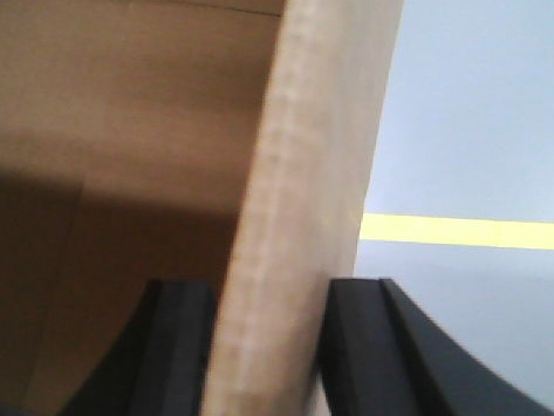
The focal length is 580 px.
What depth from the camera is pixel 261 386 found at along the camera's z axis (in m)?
0.075

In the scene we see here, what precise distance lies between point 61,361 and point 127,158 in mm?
113

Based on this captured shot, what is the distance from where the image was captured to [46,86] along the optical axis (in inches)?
13.14

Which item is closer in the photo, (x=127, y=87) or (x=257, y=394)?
(x=257, y=394)

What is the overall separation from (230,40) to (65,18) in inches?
3.96

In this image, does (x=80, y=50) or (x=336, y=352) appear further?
(x=80, y=50)

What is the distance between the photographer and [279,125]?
0.253ft

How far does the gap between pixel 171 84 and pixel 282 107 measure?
0.865 feet

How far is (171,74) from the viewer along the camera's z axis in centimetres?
32.7

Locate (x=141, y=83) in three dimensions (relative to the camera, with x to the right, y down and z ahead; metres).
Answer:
(-0.079, -0.072, 0.328)

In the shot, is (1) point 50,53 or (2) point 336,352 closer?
(2) point 336,352

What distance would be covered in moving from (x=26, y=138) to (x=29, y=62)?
4.6 cm

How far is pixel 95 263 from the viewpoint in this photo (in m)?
0.322

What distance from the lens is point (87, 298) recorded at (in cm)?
31.8

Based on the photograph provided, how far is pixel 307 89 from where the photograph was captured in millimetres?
79

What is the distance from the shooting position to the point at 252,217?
2.97 inches

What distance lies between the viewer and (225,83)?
328mm

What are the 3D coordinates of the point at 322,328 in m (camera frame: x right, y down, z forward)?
(0.008, 0.020, 0.100)

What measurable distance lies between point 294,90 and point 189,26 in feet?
0.888

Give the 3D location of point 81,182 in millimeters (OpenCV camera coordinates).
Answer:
(-112, -15, 327)

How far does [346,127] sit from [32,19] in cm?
29.5
